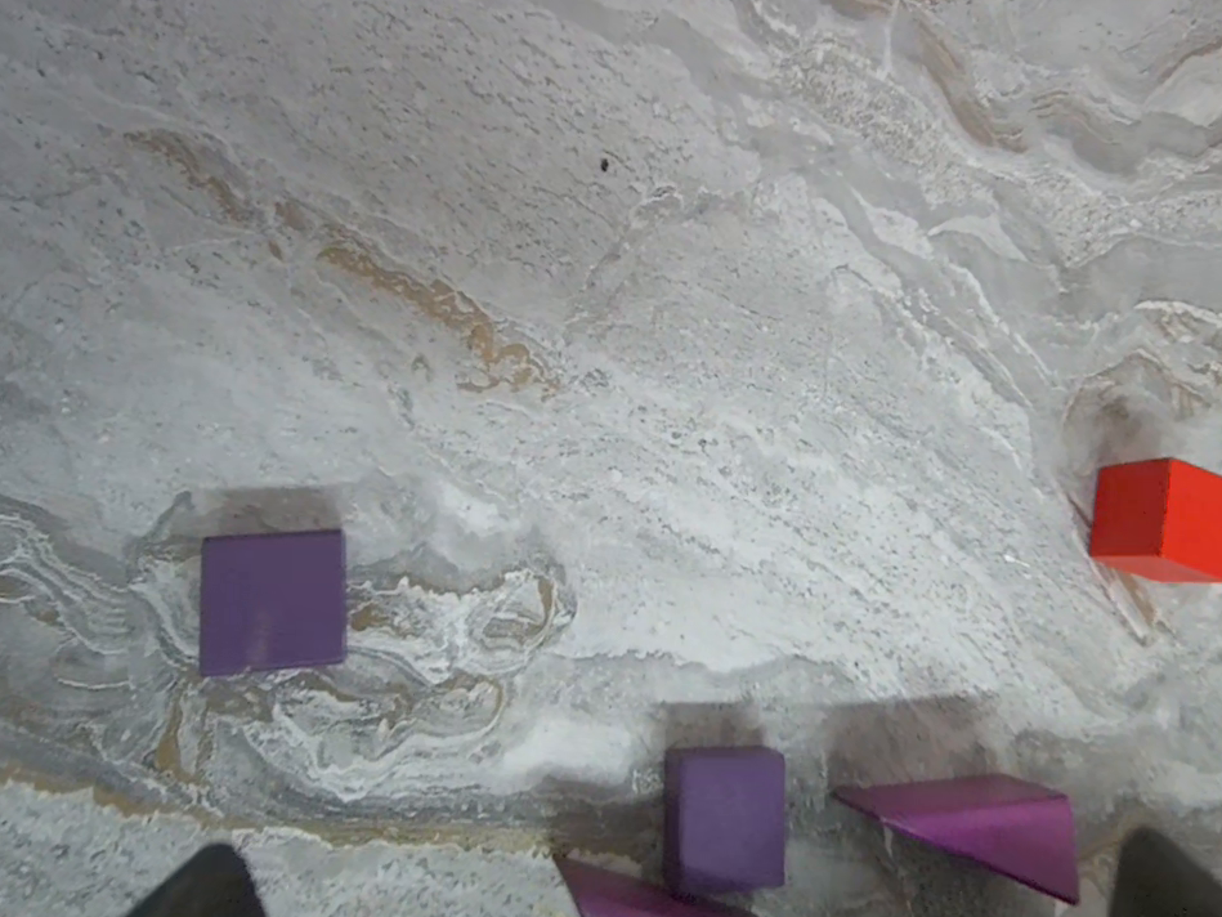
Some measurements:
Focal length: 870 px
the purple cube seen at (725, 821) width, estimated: 31 millimetres
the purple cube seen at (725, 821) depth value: 218 millimetres
